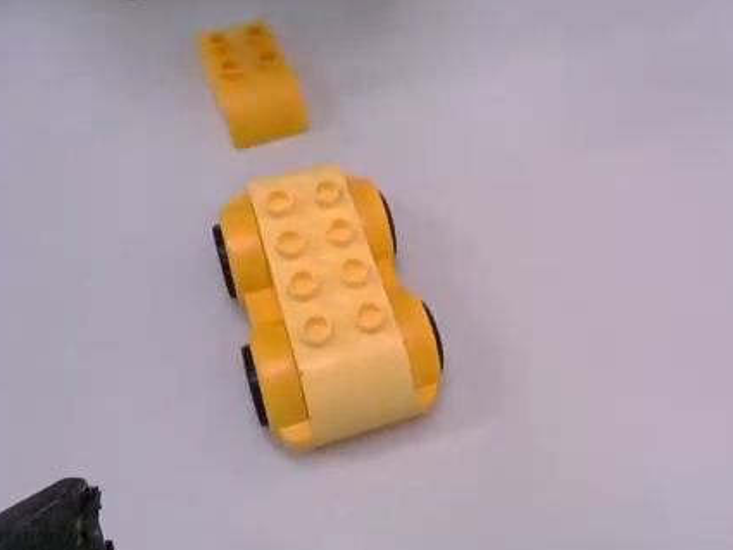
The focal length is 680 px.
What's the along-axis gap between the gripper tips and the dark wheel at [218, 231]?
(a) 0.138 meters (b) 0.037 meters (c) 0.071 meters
(a) 0.138 meters
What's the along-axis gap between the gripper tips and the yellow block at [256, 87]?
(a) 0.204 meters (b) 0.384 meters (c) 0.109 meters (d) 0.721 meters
(a) 0.204 meters
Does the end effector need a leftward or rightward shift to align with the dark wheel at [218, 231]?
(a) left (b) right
(a) left
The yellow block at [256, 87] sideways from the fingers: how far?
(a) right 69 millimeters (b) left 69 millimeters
(b) left 69 millimeters
